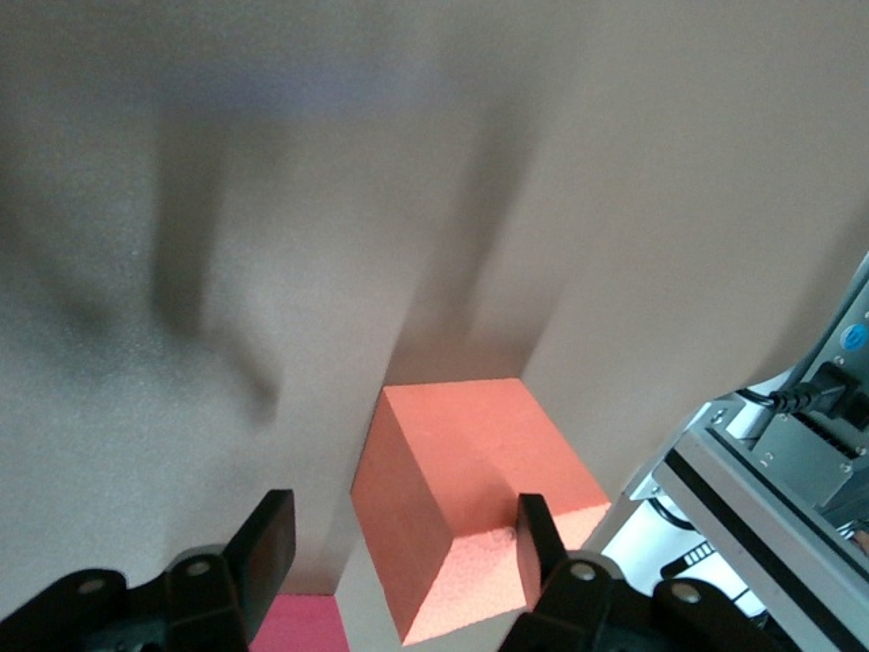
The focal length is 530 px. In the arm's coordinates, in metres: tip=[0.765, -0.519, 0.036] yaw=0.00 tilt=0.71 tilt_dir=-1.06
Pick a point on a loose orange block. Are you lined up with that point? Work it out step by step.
Loose orange block: pixel (475, 474)
Spot straight below the gripper: (405, 530)
Gap right in the image ≈ 0.024 m
Gap up in the image ≈ 0.015 m
Image right, in the arm's axes = (cos(yaw), sin(yaw)) = (cos(0.00), sin(0.00)) = (1.000, 0.000)
Image up, in the arm's axes = (-sin(yaw), cos(yaw)) = (0.000, 1.000)
Move = gap right × image right + gap up × image up = 0.024 × (1.000, 0.000) + 0.015 × (0.000, 1.000) = (0.024, 0.015) m
Goal = tip + move = (0.765, -0.519) + (0.024, 0.015) = (0.789, -0.504) m
Length of the move = √(0.024² + 0.015²) = 0.028 m
Lined up (within 0.02 m)? 0.028 ≥ 0.02, so no
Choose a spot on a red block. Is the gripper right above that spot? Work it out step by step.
Red block: pixel (292, 625)
Spot straight below the gripper: (405, 530)
Gap right in the image ≈ -0.047 m
Gap up in the image ≈ -0.092 m
Image right, in the arm's axes = (cos(yaw), sin(yaw)) = (cos(0.00), sin(0.00)) = (1.000, 0.000)
Image up, in the arm's axes = (-sin(yaw), cos(yaw)) = (0.000, 1.000)
Move = gap right × image right + gap up × image up = -0.047 × (1.000, 0.000) + (-0.092) × (0.000, 1.000) = (-0.047, -0.092) m
Goal = tip + move = (0.765, -0.519) + (-0.047, -0.092) = (0.718, -0.611) m
Length of the move = √((-0.047)² + (-0.092)²) = 0.103 m
Lined up (within 0.02 m)? 0.103 ≥ 0.02, so no
